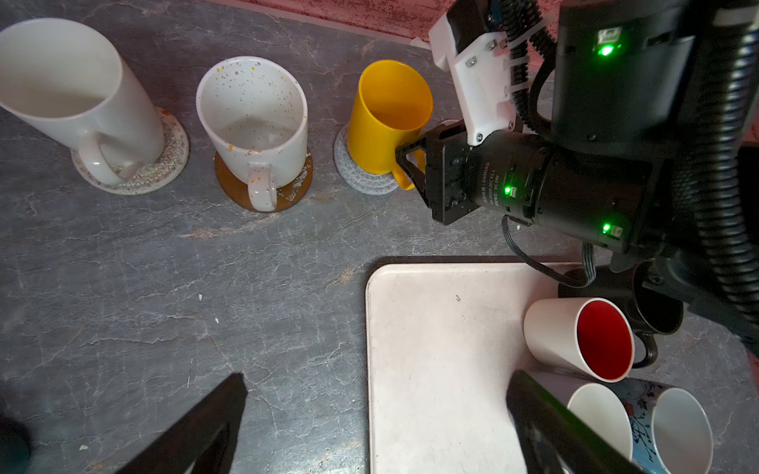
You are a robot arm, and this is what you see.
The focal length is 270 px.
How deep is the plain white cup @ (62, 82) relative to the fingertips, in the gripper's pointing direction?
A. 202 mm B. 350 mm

A.

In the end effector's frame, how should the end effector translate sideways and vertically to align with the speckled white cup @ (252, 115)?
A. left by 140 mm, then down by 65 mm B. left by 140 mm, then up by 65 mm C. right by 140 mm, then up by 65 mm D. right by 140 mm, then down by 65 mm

B.

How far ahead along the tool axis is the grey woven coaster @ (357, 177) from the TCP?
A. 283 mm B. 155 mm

A.

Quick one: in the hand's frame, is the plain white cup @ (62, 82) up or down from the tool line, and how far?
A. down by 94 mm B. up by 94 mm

B.

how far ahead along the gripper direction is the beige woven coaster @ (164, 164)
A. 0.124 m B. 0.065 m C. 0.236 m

C.

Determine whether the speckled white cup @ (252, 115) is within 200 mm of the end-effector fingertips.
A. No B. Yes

A.

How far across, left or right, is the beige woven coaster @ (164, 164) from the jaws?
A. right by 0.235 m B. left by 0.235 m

B.

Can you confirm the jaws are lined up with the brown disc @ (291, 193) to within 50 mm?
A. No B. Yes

A.

